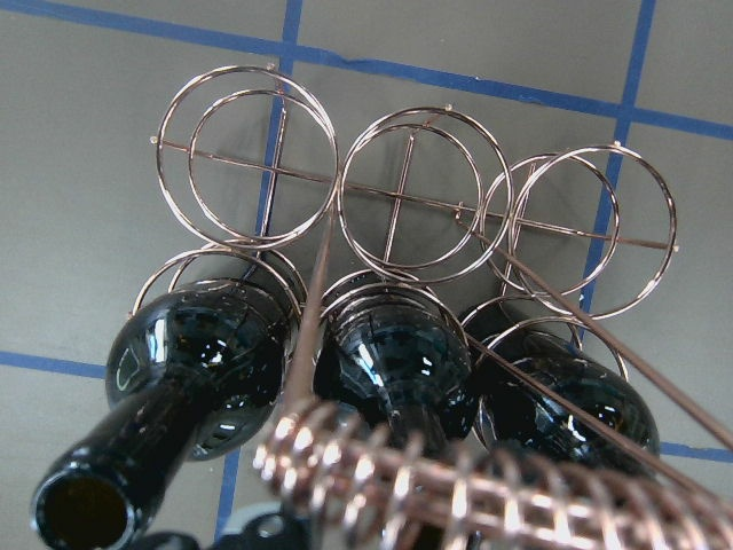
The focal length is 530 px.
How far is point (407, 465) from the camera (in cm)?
12.0
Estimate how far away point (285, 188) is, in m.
0.365
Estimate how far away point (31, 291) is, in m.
0.367
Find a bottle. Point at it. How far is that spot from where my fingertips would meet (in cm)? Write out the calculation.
Where the fingertips would meet: at (409, 470), depth ≈ 16.0 cm
Bottle: at (197, 361), depth ≈ 19.7 cm
Forward = object depth - fingertip depth = 19.7 - 16.0 = 3.7 cm
Right of the fingertips ≈ -7.6 cm
Down from the fingertips ≈ -2.7 cm
Distance = sqrt(forward^2 + right^2 + down^2) = sqrt(3.7^2 + (-7.6)^2 + (-2.7)^2) = 8.9 cm
